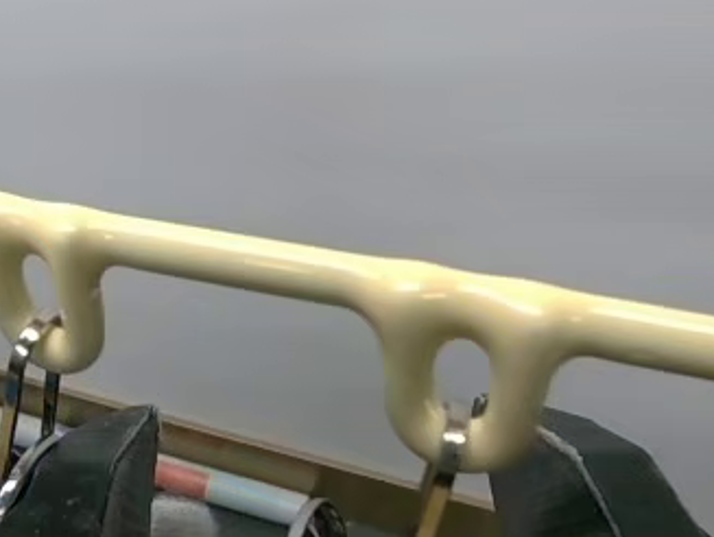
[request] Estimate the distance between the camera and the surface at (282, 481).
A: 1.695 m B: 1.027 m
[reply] B
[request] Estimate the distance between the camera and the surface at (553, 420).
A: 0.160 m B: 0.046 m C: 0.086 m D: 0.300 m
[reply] C
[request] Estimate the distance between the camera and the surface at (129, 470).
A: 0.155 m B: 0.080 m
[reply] B
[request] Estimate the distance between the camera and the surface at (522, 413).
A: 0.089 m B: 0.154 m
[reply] A
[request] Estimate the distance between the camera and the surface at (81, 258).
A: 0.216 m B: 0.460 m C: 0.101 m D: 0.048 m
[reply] C
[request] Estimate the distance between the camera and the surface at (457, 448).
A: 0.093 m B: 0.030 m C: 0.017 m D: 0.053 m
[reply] A
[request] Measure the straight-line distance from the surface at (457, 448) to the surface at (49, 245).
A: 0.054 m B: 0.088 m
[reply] A
